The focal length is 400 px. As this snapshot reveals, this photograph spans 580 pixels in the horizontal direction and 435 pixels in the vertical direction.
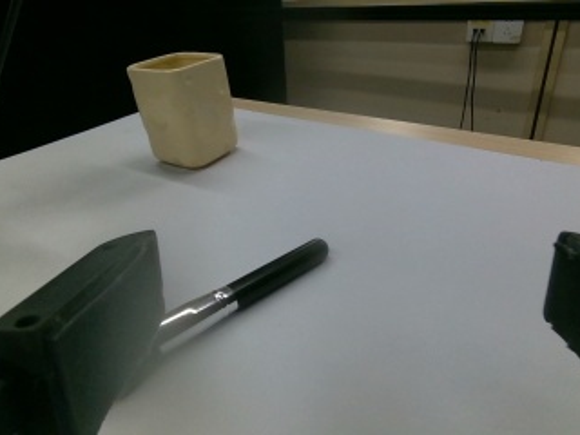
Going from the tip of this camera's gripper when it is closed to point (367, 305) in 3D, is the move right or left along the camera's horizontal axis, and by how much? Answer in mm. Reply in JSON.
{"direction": "right", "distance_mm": 32}

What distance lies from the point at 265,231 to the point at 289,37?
155.2 cm

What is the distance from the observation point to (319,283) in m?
0.27

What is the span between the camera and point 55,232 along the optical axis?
1.198 ft

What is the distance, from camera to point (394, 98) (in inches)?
60.33

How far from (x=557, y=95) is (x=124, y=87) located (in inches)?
51.22

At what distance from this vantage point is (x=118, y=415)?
0.20m

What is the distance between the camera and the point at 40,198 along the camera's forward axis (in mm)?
429

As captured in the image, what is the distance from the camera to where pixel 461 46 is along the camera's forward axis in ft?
4.26

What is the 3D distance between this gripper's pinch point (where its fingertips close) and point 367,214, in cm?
22.3

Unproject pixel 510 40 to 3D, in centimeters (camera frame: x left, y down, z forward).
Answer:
(-70.2, -56.5, 120.2)

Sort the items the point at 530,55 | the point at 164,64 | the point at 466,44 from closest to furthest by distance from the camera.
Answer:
the point at 164,64 < the point at 530,55 < the point at 466,44

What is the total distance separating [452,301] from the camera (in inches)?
9.27

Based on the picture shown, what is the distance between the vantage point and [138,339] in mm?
81

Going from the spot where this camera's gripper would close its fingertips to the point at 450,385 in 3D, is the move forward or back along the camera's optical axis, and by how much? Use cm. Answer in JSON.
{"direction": "forward", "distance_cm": 7.9}

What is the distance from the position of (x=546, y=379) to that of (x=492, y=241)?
11.4 centimetres

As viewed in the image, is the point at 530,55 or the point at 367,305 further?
the point at 530,55

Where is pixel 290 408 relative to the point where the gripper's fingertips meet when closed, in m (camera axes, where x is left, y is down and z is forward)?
(0.016, 0.087, 0.081)

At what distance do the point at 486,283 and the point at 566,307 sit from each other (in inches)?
7.12

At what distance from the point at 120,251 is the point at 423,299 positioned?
20.2 centimetres

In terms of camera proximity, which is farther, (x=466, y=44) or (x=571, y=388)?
(x=466, y=44)

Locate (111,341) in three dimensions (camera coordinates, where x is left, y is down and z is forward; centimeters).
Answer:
(3.2, 2.2, 7.2)

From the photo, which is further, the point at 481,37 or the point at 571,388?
the point at 481,37

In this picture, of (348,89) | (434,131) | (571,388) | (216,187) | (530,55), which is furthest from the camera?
(348,89)

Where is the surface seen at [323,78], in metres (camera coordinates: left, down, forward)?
(-0.145, -0.591, 1.668)

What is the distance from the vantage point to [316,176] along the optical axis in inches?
15.65

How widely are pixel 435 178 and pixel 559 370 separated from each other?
0.21 meters
